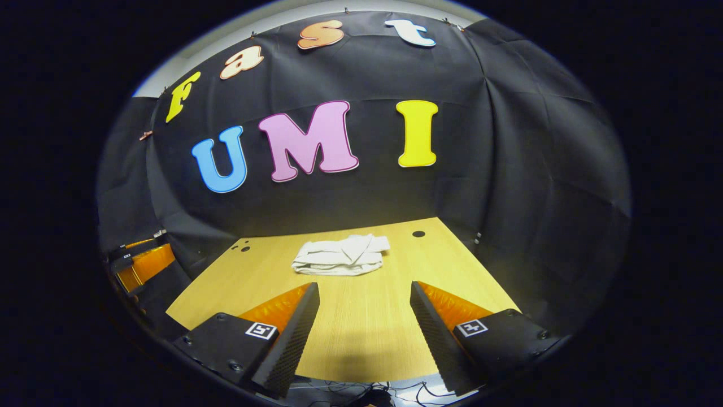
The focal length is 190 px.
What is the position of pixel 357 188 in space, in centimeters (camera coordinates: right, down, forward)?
(-2.2, -9.0, 73.3)

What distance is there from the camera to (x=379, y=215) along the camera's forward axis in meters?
0.814

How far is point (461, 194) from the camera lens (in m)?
0.745

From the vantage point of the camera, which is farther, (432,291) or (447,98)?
(447,98)

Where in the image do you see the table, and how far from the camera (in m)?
[361, 316], 0.370 m

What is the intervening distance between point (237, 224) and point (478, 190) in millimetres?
1208

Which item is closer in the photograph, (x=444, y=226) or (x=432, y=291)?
(x=432, y=291)

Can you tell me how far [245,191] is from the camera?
70.1cm

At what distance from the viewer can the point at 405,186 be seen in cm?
73.5

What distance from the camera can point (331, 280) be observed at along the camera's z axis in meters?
0.529

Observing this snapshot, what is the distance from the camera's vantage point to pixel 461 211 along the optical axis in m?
0.774

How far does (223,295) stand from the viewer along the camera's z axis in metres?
0.433

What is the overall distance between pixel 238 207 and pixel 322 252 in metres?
0.520

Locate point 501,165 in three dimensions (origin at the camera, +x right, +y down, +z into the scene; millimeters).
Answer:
(583, -200, 575)

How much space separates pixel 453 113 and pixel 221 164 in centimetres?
101.5

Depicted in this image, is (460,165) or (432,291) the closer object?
(432,291)

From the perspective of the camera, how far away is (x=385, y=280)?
494mm

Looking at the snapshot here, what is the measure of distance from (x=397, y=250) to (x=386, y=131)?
1.627 feet
